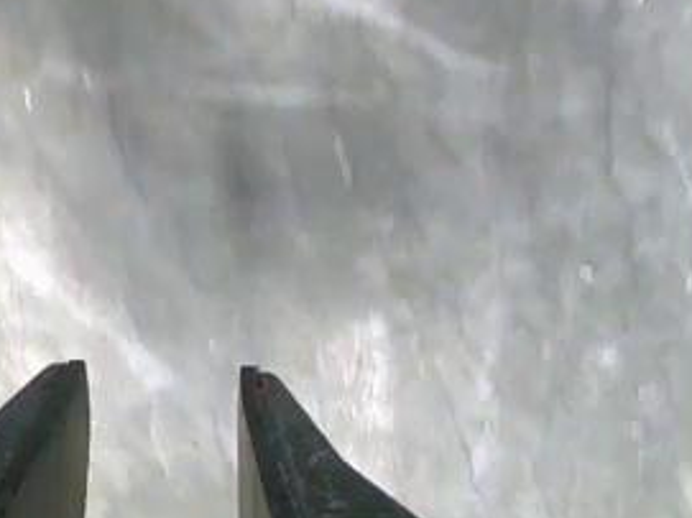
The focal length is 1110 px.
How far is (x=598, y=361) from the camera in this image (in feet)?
0.61

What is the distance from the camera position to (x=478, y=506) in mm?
196

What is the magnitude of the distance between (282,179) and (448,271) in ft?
0.10

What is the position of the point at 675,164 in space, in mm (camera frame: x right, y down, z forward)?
(49, -14, 175)

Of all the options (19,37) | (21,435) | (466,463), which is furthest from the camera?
(466,463)

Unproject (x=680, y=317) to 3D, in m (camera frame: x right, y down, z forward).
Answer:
(0.052, 0.009, 0.183)

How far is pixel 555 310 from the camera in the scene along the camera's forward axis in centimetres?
18.3

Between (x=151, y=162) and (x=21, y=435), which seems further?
(x=151, y=162)

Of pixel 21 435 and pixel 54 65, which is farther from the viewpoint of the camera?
pixel 54 65

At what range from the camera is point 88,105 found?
0.576 feet

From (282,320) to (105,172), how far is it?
0.04 meters

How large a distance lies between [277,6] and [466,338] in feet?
0.20

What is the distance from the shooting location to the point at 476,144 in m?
0.17

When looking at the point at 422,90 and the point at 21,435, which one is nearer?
the point at 21,435

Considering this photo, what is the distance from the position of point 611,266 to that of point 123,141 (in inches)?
3.16

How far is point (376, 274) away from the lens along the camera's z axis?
18.3cm

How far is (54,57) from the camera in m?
0.17

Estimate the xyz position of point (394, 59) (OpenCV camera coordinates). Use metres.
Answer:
(0.007, -0.030, 0.171)

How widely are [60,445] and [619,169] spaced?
9.9 centimetres

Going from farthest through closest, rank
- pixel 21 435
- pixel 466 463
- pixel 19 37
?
1. pixel 466 463
2. pixel 19 37
3. pixel 21 435

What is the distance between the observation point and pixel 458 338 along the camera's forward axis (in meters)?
0.19

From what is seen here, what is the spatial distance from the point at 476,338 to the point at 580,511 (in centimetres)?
3.7

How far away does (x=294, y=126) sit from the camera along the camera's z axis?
0.575 ft
